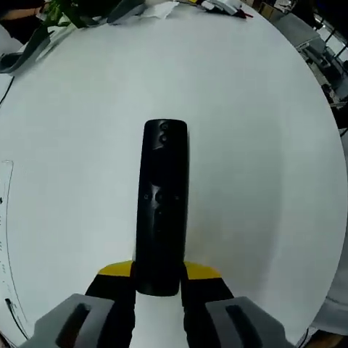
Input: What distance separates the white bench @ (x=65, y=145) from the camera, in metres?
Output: Around 0.131 metres.
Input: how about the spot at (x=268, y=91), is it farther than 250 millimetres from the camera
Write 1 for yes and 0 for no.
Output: 0
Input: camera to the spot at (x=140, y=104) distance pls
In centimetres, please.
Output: That's 14.3 centimetres.
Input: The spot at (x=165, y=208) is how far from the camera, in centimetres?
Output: I'd say 10.5 centimetres.
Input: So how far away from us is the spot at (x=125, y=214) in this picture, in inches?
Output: That's 4.8 inches.
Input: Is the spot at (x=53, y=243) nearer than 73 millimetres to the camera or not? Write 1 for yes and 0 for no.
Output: 0
